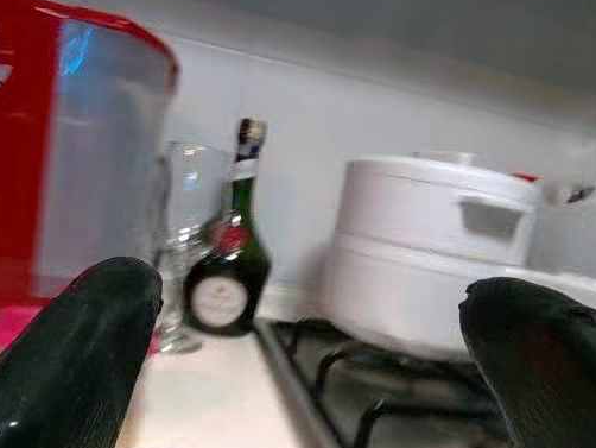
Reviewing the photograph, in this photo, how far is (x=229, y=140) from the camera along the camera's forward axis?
24.22 inches

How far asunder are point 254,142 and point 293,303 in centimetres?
23.2

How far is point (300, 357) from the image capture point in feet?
1.575

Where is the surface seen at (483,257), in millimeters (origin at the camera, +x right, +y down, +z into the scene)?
(161, 29, 422)

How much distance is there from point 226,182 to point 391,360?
25.7 cm

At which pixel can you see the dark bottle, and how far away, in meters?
(228, 260), 0.516 meters

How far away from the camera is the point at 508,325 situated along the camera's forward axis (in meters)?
0.086

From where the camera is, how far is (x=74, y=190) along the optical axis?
374 millimetres

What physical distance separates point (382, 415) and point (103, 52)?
338 millimetres

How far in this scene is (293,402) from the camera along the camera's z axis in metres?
0.386

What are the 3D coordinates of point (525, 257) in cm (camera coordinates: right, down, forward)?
(21.0, 3.1, 45.0)

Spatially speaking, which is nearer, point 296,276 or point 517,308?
point 517,308

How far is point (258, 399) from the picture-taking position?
0.387 m

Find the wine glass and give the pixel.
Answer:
(184, 241)

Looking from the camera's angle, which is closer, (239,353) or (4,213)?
(4,213)

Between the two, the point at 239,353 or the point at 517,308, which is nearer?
the point at 517,308

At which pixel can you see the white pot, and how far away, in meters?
(432, 260), 0.420 meters

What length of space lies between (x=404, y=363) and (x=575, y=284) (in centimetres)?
16.7

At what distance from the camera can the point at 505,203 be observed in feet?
1.343

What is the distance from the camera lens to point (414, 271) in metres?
0.423
